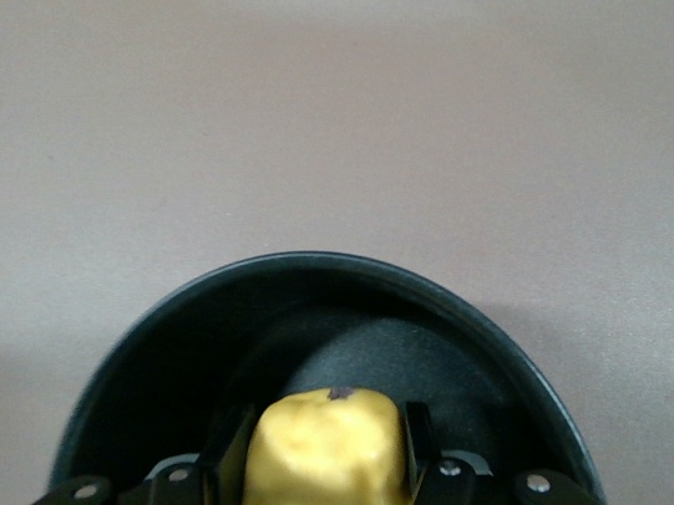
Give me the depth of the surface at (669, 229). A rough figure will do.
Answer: 20 centimeters.
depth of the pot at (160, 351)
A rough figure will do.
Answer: 17 centimeters.
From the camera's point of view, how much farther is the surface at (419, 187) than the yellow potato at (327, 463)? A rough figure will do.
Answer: 11 centimeters.
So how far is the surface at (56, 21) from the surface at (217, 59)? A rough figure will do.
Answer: 13 centimeters.
